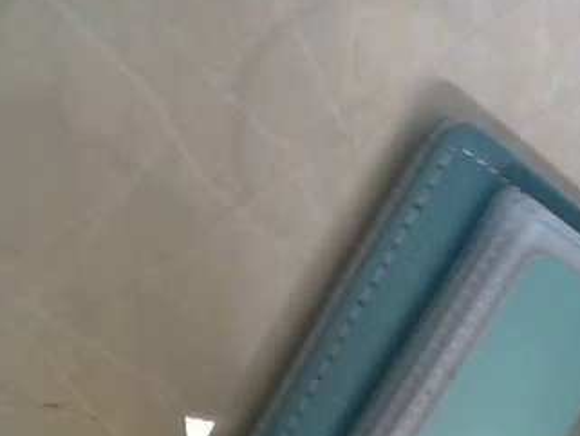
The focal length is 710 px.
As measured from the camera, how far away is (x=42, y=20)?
7.0cm

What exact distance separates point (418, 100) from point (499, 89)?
1.4 centimetres

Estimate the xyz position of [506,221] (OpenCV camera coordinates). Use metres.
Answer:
(0.030, 0.001, 0.099)

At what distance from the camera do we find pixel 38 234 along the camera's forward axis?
0.076 m

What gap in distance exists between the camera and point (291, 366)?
0.326ft

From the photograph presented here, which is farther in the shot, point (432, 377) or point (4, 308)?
point (432, 377)

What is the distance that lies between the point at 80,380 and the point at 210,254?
22 millimetres

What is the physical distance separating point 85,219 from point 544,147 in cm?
6.9

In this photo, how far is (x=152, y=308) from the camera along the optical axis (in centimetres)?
8.6

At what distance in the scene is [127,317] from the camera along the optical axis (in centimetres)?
8.4

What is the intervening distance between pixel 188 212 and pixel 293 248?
0.016 m

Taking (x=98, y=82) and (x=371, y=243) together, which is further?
(x=371, y=243)

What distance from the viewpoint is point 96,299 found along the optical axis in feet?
0.268

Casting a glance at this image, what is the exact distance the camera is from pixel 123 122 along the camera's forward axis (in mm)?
77

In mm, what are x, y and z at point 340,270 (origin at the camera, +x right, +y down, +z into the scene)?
(7, 7, 98)

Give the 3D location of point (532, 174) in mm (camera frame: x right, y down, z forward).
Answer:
(37, -6, 108)

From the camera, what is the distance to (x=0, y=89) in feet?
0.229

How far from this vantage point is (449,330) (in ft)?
0.332

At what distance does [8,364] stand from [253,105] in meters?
0.041

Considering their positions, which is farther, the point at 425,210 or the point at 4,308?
the point at 425,210

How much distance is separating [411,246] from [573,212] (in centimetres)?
3.6
